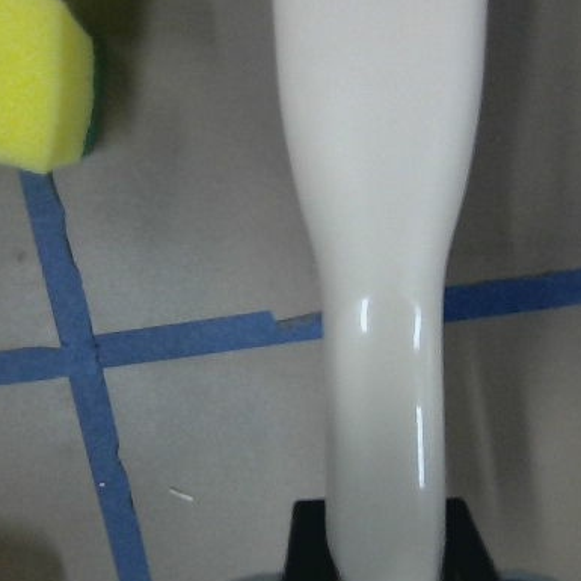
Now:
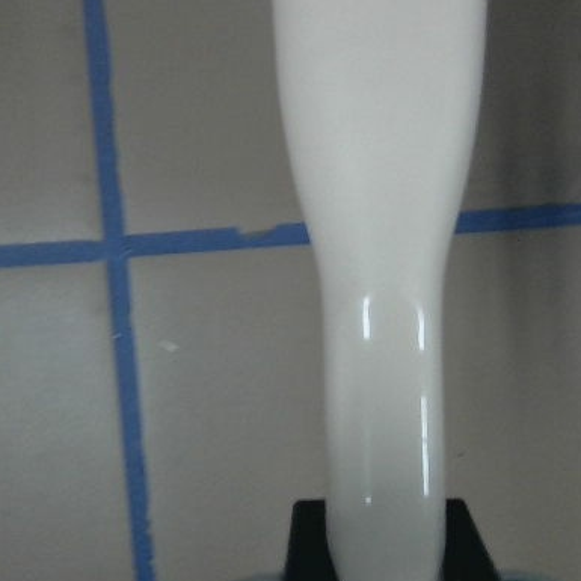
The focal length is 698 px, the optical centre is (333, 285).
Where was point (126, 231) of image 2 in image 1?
[94, 331]
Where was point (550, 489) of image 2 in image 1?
out of view
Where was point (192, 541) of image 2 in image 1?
out of view
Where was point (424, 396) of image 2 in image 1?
moved
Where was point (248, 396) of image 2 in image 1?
hidden
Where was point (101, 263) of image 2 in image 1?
[62, 380]
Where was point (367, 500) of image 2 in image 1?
moved
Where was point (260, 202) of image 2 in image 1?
[296, 276]
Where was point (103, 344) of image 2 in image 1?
[78, 494]
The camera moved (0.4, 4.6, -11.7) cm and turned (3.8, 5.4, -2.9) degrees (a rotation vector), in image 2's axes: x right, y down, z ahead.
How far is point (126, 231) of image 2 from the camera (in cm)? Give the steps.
In image 1: (94, 331)
Lens distortion: small
Corrected for the turn = (94, 331) rotated by (-3.8, -5.4, 2.9) degrees = (13, 366)
Shift in y = 366 − 231 = 135 px
Pixels from centre = 366 − 285 = 81 px
Depth = (focal length × move down − pixels from centre × move ahead) ÷ shift = (698 × 4.6 − 81 × (-11.7)) ÷ 135 = (3210.8 − (-947.7)) ÷ 135 = 4158.5 ÷ 135 = 30.8 cm
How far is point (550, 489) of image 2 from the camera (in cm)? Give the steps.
In image 1: out of view, so can't triangulate
Depth ≈ 33.9 cm
